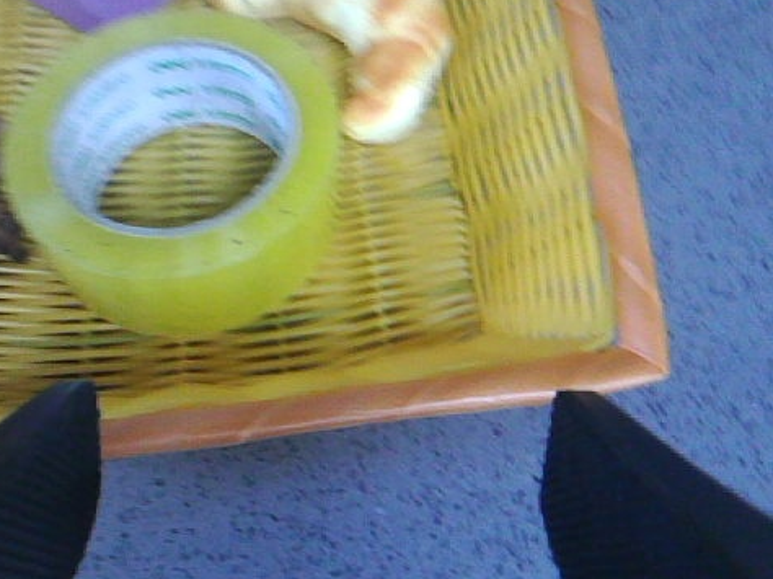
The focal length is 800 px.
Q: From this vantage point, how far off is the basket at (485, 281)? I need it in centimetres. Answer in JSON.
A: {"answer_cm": 28}
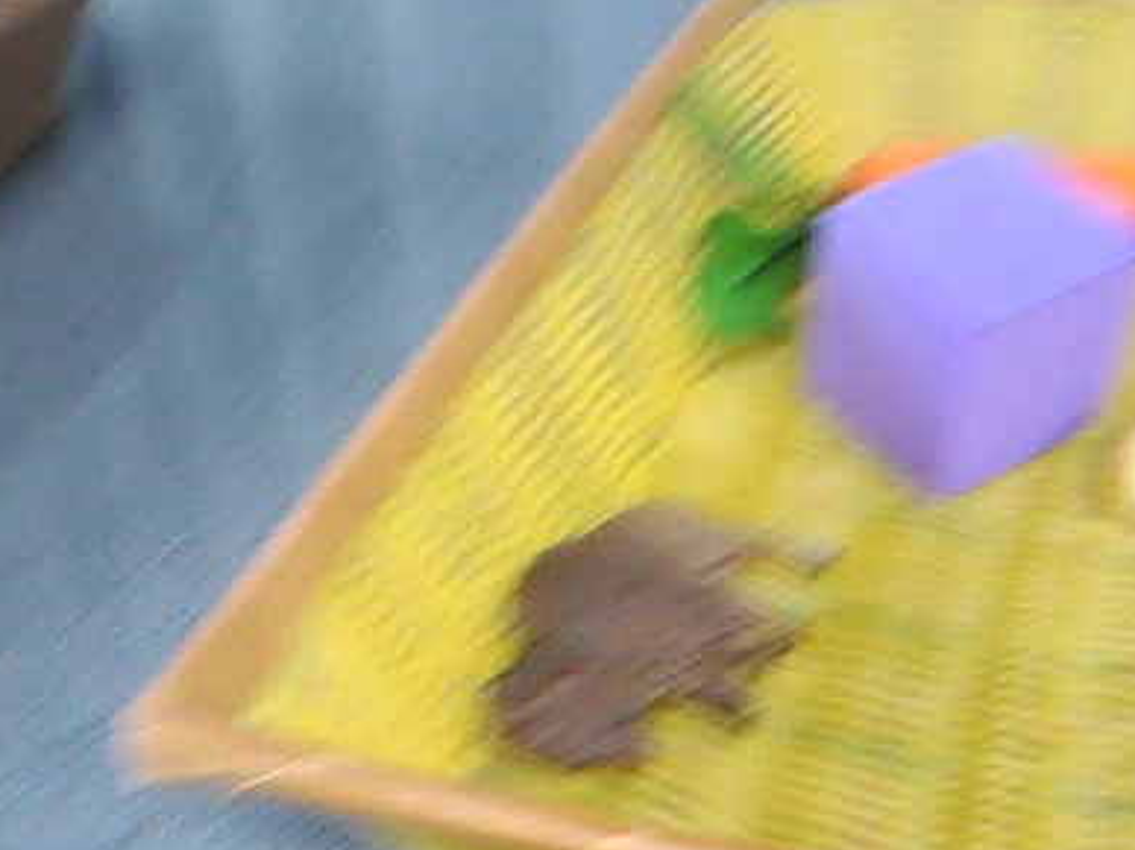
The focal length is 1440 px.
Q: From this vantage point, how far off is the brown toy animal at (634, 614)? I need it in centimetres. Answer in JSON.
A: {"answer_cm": 30}
